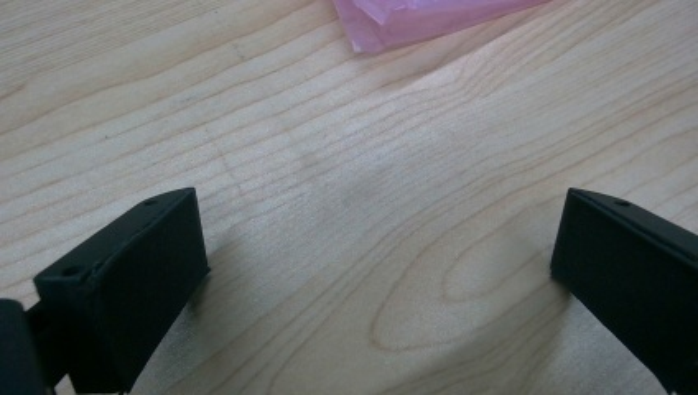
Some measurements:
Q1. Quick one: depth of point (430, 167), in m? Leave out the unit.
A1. 0.109

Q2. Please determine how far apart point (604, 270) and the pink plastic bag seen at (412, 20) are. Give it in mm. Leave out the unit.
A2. 103

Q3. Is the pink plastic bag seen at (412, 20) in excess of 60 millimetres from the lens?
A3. yes

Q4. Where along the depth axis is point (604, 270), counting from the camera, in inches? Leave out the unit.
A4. 2.8

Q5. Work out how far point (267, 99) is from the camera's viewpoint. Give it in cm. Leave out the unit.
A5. 11.9

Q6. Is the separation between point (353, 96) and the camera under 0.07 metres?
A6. no

